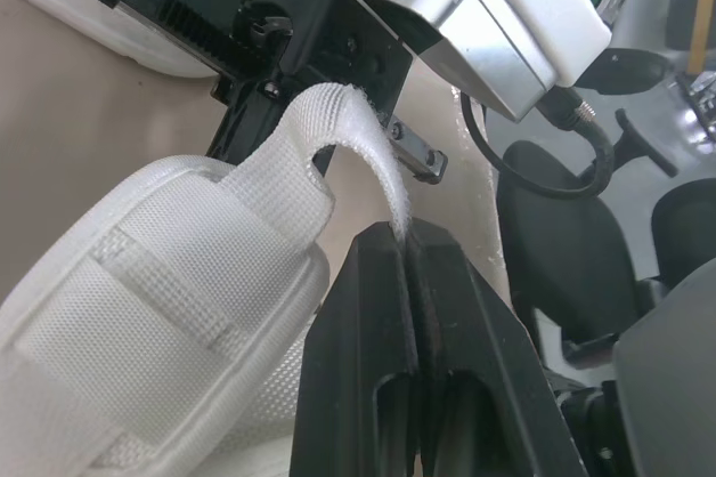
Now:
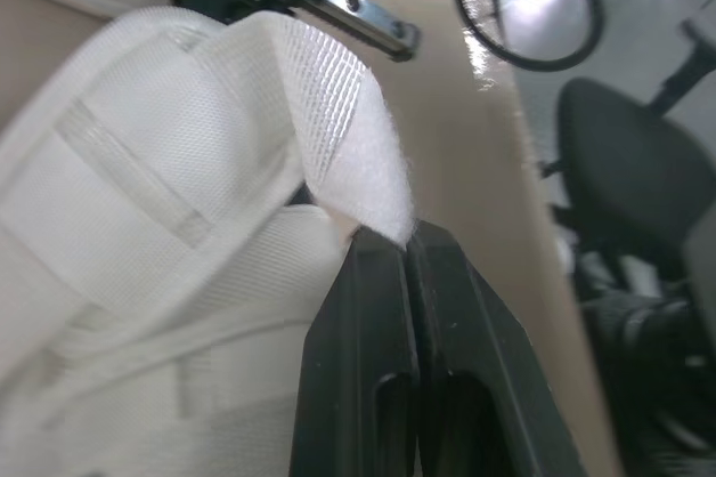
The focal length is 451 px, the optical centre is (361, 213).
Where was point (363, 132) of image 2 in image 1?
moved
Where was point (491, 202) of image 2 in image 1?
hidden
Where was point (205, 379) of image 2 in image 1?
out of view
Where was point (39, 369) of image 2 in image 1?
out of view
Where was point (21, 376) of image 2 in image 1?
out of view
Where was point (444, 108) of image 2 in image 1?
[430, 194]
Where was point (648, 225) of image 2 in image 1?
[565, 291]
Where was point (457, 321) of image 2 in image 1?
on the gripper
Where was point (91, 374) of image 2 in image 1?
out of view
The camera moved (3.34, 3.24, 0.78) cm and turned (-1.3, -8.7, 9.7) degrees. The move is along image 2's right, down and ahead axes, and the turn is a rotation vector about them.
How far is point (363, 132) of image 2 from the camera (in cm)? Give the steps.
Match in image 1: it moved, so can't triangulate
Estimated depth ≈ 8.4 cm
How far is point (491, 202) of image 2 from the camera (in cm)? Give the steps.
Match in image 1: hidden, so can't triangulate
Estimated depth ≈ 23.5 cm
